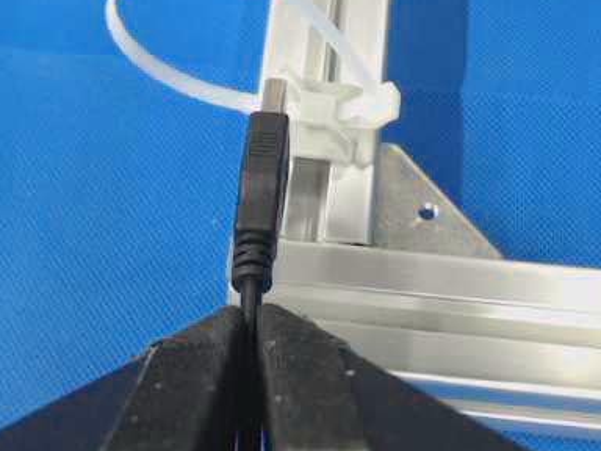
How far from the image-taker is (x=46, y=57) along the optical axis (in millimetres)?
279

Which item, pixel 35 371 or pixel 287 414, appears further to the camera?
pixel 35 371

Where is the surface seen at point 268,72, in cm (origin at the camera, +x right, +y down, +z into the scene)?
(-0.8, -3.6, 24.2)

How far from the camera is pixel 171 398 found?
100 mm

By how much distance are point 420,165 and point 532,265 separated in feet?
0.175

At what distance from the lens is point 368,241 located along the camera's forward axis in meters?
0.219

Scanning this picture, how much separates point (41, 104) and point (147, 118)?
29mm

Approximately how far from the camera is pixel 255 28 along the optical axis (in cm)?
28.4

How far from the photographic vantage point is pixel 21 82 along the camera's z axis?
27.5 cm

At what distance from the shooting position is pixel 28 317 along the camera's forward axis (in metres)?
0.241

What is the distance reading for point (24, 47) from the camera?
28.0cm

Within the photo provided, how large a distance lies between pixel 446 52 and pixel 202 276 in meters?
0.093

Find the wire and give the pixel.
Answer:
(263, 193)

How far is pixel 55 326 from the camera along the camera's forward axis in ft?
0.789

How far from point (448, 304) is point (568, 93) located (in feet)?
0.289

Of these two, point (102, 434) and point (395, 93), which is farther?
point (395, 93)

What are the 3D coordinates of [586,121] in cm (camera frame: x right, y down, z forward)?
(7.4, -2.7, 27.0)
